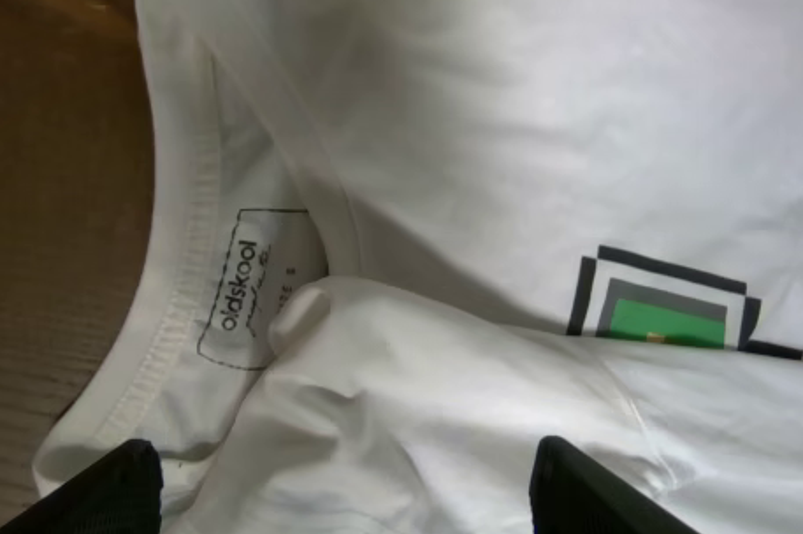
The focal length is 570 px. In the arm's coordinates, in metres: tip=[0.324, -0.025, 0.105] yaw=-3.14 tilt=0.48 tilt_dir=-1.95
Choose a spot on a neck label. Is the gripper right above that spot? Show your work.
Neck label: pixel (238, 283)
Where the gripper would land: (275, 367)
Gap right in the image: about -0.011 m
Gap up in the image: about 0.026 m
Image right, in the arm's axes = (cos(yaw), sin(yaw)) = (cos(-3.14), sin(-3.14)) = (-1.000, -0.002)
Image up, in the arm's axes = (-sin(yaw), cos(yaw)) = (0.002, -1.000)
Move = gap right * image right + gap up * image up = -0.011 * (-1.000, -0.002) + 0.026 * (0.002, -1.000) = (0.011, -0.026) m
New position = tip + move = (0.324, -0.025) + (0.011, -0.026) = (0.335, -0.051) m
Distance to move = sqrt(0.011^2 + (-0.026)^2) = 0.028 m
Lined up (within 0.02 m)? 0.028 >= 0.02, so no
